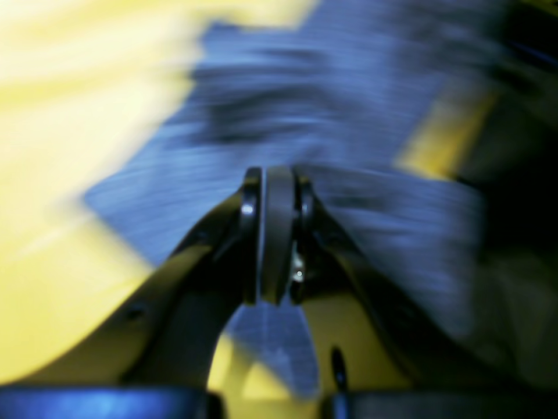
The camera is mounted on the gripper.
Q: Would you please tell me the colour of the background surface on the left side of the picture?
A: yellow
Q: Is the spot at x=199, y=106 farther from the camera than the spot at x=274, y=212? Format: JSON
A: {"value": true}
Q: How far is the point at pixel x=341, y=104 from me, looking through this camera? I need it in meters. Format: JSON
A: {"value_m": 0.232}
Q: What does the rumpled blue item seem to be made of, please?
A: It seems to be made of fabric.
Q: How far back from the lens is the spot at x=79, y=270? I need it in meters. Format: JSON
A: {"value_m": 0.189}
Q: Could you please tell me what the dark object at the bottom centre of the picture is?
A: a gripper
